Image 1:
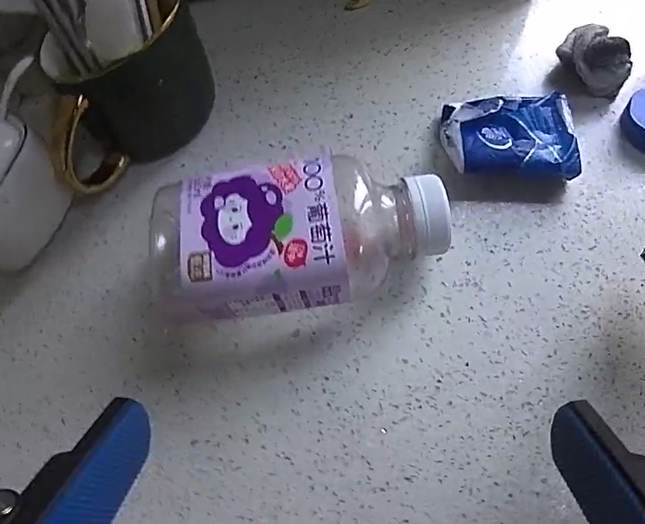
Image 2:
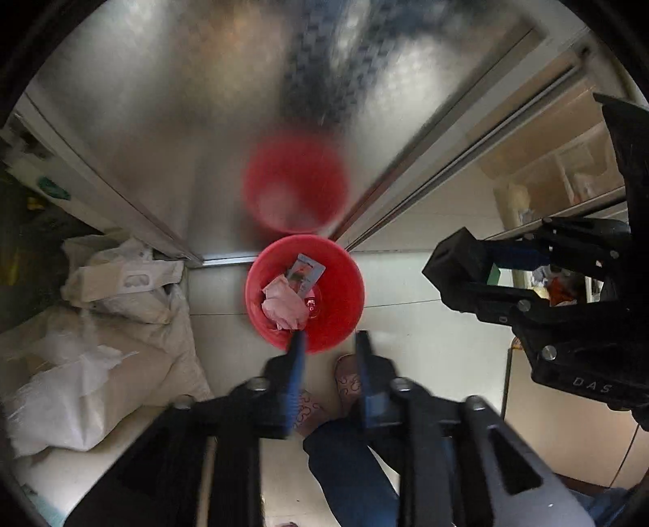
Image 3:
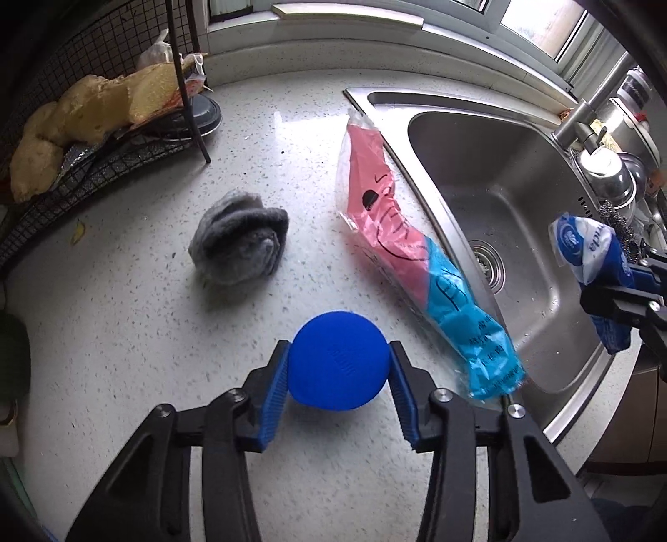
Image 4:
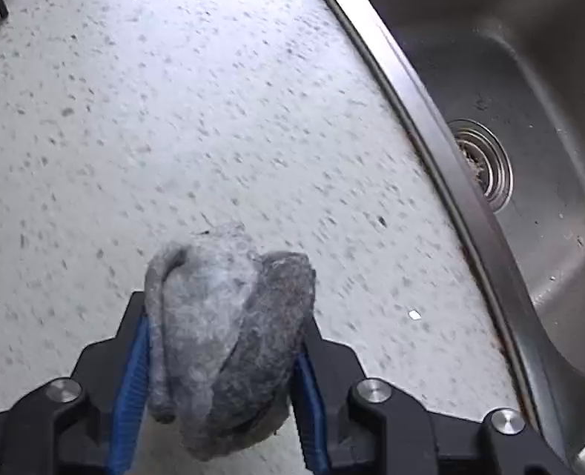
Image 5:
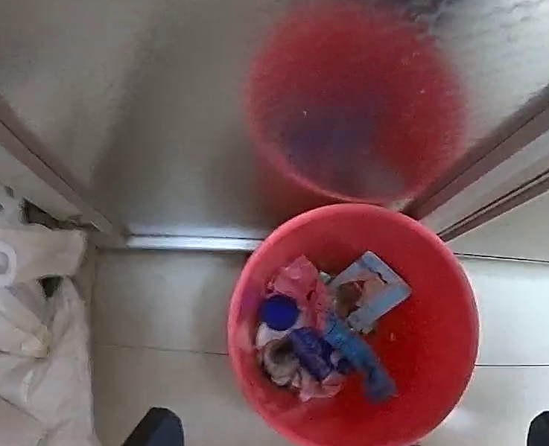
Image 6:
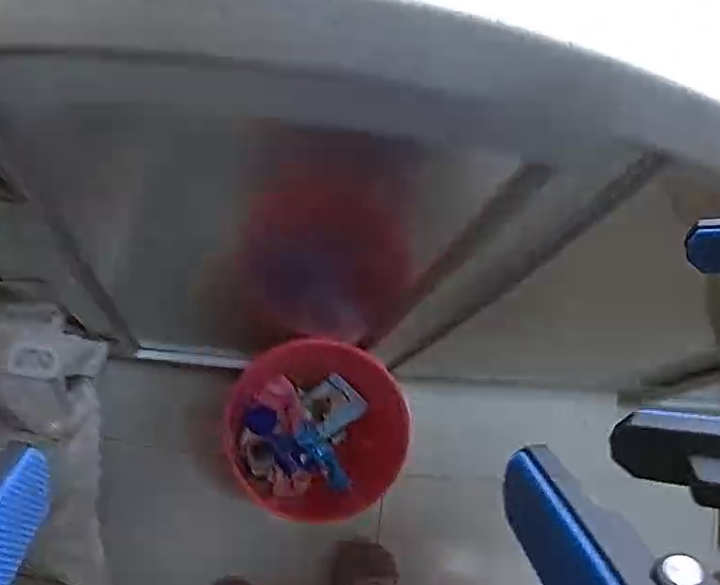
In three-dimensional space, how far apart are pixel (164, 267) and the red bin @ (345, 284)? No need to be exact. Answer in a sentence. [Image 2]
The distance from pixel (164, 267) to the red bin @ (345, 284) is 14 in.
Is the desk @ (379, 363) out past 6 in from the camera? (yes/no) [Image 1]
Yes.
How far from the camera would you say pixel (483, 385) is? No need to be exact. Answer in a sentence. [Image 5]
The depth of pixel (483, 385) is 21 in.
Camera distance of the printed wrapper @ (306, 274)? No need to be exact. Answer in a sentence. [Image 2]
The distance between the camera and the printed wrapper @ (306, 274) comes out to 19 in.
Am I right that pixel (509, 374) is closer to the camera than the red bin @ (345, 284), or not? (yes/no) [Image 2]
No.
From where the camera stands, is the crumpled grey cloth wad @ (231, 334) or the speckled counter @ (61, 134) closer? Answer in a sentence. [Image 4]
Of the crumpled grey cloth wad @ (231, 334) and the speckled counter @ (61, 134), nearest the camera position is the crumpled grey cloth wad.
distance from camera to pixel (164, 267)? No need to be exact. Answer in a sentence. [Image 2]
The distance from the camera to pixel (164, 267) is 16 in.
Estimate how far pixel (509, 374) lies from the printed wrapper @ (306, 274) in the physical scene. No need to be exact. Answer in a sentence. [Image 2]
The distance separating the printed wrapper @ (306, 274) and pixel (509, 374) is roughly 37 in.
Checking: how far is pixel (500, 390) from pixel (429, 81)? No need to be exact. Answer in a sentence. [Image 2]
The Euclidean distance from pixel (500, 390) to pixel (429, 81) measures 42 in.
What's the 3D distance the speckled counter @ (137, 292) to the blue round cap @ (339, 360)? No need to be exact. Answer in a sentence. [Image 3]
From the speckled counter @ (137, 292) to the blue round cap @ (339, 360) it is 6 in.
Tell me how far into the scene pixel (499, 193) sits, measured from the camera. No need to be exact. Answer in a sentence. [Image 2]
The range from the camera to pixel (499, 193) is 11 in.
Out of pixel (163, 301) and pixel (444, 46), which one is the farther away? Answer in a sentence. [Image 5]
Measured from the camera, the farther of pixel (163, 301) and pixel (444, 46) is pixel (163, 301).
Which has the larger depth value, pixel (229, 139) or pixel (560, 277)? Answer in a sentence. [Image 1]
Checking pixel (229, 139) against pixel (560, 277), the farther from the camera turns out to be pixel (229, 139).
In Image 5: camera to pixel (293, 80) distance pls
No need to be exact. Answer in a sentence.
The distance from the camera to pixel (293, 80) is 8 in.
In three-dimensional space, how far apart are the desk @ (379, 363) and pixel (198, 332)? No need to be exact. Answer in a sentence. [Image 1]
The Euclidean distance from the desk @ (379, 363) to pixel (198, 332) measures 4 in.
